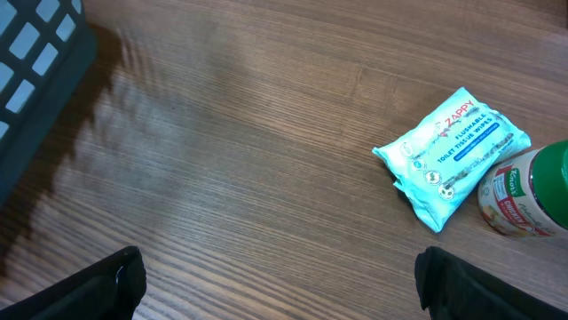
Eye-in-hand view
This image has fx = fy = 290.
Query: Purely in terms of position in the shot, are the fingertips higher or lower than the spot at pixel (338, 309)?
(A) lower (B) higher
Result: (B)
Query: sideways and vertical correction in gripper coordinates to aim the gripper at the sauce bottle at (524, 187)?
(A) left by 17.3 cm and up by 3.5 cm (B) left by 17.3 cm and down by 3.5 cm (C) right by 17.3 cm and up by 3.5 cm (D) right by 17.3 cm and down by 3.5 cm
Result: (D)
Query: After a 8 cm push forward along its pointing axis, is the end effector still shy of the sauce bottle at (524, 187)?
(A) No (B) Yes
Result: (B)
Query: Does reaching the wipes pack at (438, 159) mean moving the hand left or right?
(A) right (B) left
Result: (A)
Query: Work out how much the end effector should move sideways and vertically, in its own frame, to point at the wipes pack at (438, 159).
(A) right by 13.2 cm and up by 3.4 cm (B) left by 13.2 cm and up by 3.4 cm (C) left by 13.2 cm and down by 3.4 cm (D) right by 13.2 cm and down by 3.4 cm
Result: (D)
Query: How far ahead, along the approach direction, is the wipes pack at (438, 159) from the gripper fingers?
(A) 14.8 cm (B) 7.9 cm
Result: (A)
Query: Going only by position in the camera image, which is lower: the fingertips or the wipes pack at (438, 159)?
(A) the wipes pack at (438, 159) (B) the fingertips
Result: (B)
